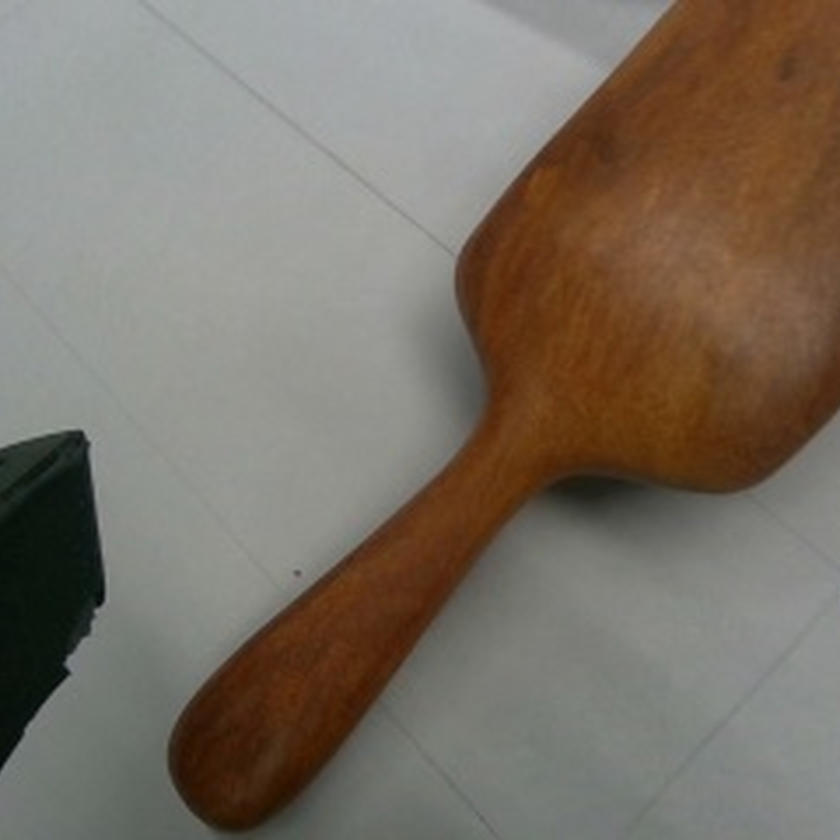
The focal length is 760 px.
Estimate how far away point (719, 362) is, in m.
0.145
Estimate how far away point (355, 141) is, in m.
0.225
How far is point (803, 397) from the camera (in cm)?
14.4
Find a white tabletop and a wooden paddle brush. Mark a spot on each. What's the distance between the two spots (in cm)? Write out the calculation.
White tabletop: pixel (96, 264), depth ≈ 21.9 cm
Wooden paddle brush: pixel (638, 351), depth ≈ 14.8 cm
Gap across the image ≈ 13.8 cm
Depth gap = 21.9 - 14.8 = 7.1 cm
Straight-line distance = √(gap across the image² + depth gap²) = √(13.8² + 7.1²) = 15.5 cm
